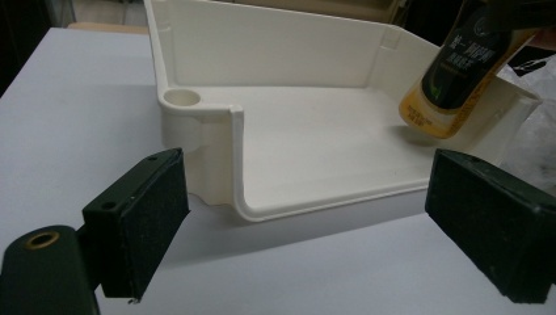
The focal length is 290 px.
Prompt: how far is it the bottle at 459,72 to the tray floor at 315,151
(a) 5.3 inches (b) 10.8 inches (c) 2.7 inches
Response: (a) 5.3 inches

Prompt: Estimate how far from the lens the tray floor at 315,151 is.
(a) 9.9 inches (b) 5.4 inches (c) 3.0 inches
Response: (a) 9.9 inches

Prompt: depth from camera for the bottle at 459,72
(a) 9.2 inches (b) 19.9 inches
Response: (a) 9.2 inches

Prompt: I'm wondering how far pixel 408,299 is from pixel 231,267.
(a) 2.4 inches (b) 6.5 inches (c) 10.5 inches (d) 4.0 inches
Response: (d) 4.0 inches

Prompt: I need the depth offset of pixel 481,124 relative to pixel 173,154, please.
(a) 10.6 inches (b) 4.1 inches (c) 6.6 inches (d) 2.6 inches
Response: (c) 6.6 inches

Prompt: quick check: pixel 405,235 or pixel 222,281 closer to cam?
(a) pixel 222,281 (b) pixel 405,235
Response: (a) pixel 222,281

